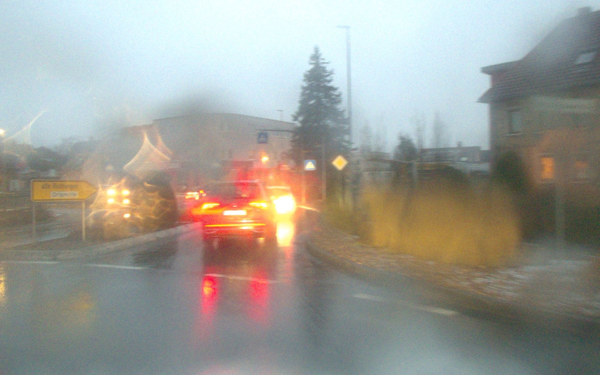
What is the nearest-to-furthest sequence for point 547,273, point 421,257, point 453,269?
1. point 547,273
2. point 453,269
3. point 421,257

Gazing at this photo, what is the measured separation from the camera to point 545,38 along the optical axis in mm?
9307

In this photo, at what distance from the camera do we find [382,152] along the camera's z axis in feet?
94.2

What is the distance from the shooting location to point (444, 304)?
727 cm

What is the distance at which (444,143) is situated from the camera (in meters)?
22.2

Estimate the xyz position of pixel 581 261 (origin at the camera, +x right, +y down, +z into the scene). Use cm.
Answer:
(372, 93, 712)

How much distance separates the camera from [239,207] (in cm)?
1321

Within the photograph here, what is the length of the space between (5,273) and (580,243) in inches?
495

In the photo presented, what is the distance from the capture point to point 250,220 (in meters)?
13.1

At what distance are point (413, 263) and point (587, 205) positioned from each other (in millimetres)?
4071

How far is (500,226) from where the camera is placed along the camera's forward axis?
9258 mm

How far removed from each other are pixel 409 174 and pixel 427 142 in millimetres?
1678

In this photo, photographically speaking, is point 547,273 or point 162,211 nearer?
point 547,273

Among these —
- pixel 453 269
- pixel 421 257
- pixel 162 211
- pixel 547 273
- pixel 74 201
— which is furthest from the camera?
pixel 162 211

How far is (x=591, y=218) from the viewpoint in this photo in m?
10.8

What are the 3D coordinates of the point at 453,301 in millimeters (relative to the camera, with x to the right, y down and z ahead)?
(2045, 1444, 7227)

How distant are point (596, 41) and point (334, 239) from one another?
728cm

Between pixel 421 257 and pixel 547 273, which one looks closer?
pixel 547 273

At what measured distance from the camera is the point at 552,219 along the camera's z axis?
10886 millimetres

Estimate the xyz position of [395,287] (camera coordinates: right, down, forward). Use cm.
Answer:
(144, 145, 823)

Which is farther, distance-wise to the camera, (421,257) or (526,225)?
(526,225)

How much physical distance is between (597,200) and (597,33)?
11.9 feet

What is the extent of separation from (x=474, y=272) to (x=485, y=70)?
3637cm
